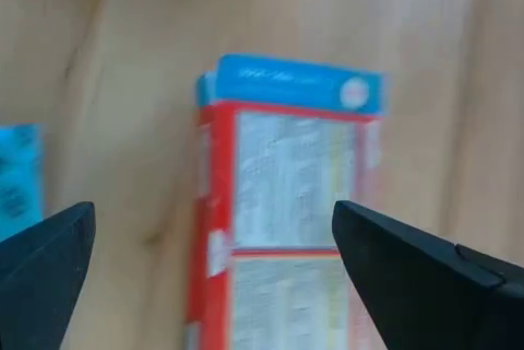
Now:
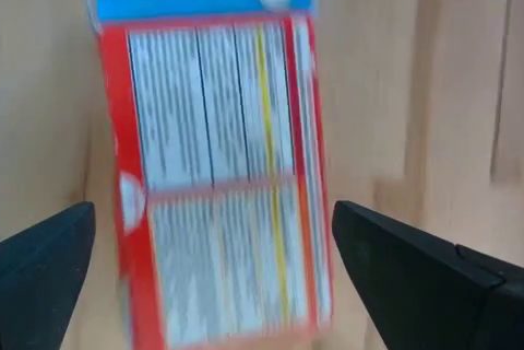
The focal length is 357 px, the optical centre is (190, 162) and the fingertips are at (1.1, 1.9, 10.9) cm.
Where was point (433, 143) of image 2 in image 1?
[464, 233]
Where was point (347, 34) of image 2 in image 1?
[402, 135]
